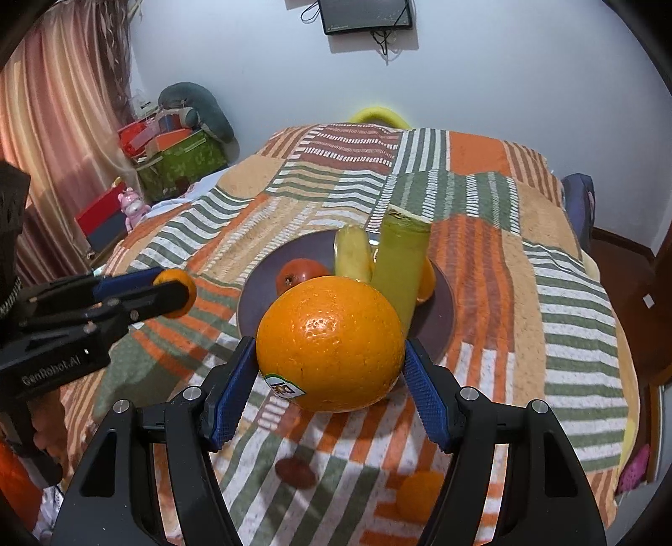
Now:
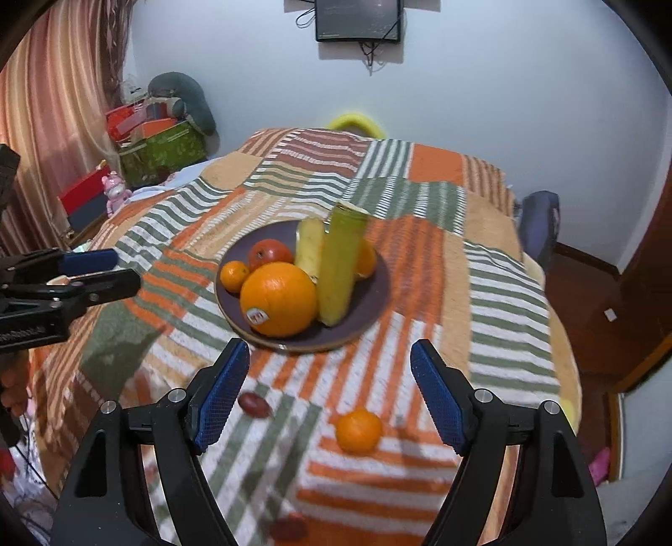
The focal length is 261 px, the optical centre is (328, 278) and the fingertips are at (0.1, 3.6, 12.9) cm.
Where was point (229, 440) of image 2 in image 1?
[267, 511]
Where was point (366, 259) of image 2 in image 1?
[427, 279]
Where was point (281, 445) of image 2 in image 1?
[330, 516]
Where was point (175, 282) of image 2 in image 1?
[192, 314]
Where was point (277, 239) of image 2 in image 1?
[310, 257]
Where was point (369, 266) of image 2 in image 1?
[429, 284]
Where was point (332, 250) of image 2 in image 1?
[388, 272]
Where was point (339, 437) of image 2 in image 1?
[401, 504]
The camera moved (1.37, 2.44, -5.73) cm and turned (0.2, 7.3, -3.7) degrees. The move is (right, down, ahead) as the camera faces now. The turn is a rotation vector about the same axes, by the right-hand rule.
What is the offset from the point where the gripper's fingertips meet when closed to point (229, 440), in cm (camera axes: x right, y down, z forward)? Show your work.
Same point in image 1: (267, 511)
Lens distortion: too large to triangulate
Depth by eye ≈ 17.0 cm
Right of the camera ≈ -8.0 cm
Down from the camera ≈ 13.2 cm
From the fingertips = (right, down, depth) − fingertips = (-8.0, 13.2, 17.0) − (0.1, 3.6, 12.9) = (-8.1, 9.6, 4.1) cm
Between the fingers? no
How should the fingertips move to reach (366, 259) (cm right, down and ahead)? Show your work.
Same point in image 1: (427, 279)
Lens distortion: small
Without the rotation = (427, 279) rotated by (-0.2, -7.3, 3.7) degrees = (390, 285)
Disparity in y = 285 − 259 = 26 px
Pixels from centre = 285 − 278 = 7 px
Depth = (focal length × move down − pixels from centre × move ahead) / disparity = (261 × 2.44 − 7 × (-5.73)) / 26 = (636.84 − (-40.11)) / 26 = 676.95 / 26 = 26.0 cm
Right of the camera = (x − centre x) × depth / focal length = (366 − 328) × 26.0 / 261 = 3.8 cm
Down from the camera = (y − centre y) × depth / focal length = (259 − 278) × 26.0 / 261 = -1.9 cm
From the fingertips = (right, down, depth) − fingertips = (3.8, -1.9, 26.0) − (0.1, 3.6, 12.9) = (3.7, -5.5, 13.1) cm
Between the fingers? no
